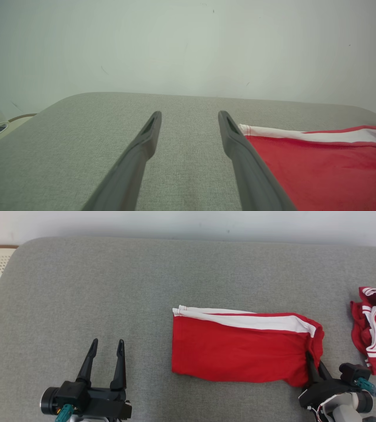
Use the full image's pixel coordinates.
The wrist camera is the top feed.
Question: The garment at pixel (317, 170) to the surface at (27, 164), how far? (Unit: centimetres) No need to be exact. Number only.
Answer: 42

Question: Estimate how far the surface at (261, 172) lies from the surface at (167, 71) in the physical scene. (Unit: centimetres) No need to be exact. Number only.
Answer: 52

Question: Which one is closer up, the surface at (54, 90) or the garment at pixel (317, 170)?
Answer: garment at pixel (317, 170)

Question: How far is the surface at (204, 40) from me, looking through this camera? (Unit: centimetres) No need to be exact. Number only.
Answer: 50

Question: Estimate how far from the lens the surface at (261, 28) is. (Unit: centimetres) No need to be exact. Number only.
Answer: 48

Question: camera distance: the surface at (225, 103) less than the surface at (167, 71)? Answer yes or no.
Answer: Yes

